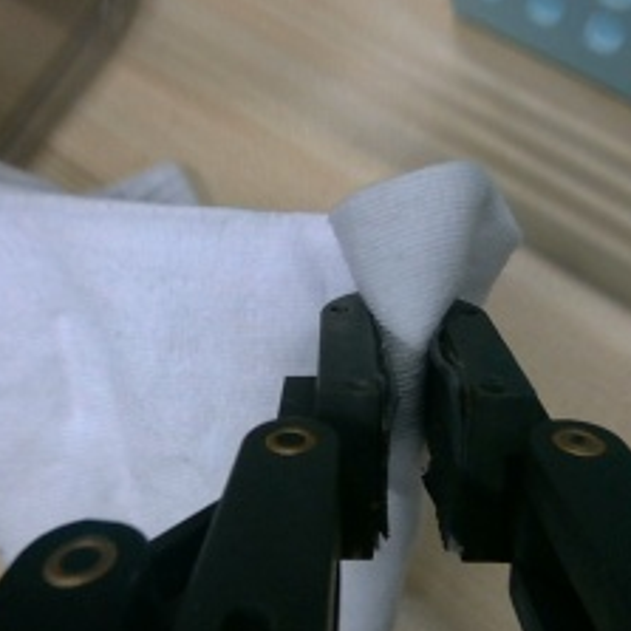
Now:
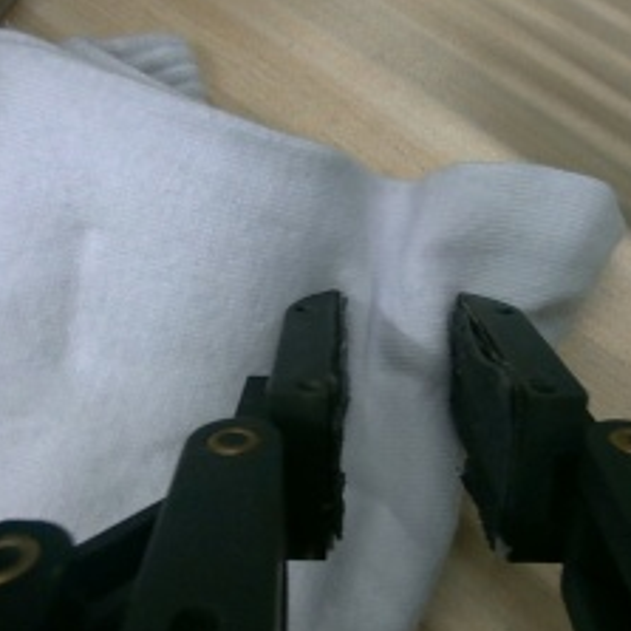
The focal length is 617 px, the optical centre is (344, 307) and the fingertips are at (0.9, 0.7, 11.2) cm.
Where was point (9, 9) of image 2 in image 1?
[40, 144]
